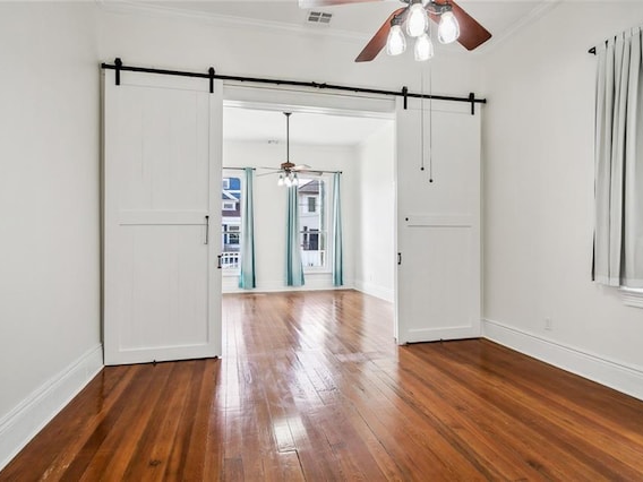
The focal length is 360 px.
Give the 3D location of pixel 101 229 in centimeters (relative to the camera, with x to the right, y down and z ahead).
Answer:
(-195, -11, 315)

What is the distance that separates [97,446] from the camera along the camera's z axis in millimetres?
1922

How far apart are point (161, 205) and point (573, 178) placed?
364cm

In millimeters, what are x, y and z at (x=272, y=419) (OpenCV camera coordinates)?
(-307, 1106, 2226)

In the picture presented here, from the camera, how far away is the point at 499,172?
396 cm

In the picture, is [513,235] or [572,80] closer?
[572,80]

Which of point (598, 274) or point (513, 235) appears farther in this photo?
point (513, 235)

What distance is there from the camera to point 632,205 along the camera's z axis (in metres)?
2.59

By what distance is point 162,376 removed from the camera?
2932mm

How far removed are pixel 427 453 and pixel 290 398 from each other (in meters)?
0.99

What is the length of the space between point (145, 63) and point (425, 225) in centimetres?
318

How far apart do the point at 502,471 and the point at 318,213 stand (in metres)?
6.84

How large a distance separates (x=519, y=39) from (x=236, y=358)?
13.8 ft

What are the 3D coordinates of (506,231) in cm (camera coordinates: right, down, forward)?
(196, -10, 387)

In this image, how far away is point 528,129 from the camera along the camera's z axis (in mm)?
3590

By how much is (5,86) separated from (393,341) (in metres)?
3.75

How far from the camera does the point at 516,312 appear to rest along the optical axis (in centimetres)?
372

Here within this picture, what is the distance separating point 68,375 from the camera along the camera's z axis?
97.6 inches

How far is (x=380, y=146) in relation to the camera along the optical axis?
6.88 meters

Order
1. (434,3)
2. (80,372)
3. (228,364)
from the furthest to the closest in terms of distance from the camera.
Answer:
(228,364) → (80,372) → (434,3)

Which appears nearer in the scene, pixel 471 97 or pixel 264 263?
pixel 471 97

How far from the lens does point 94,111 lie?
3.05m

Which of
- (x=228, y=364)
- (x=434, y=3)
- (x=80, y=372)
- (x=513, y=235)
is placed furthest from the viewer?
(x=513, y=235)
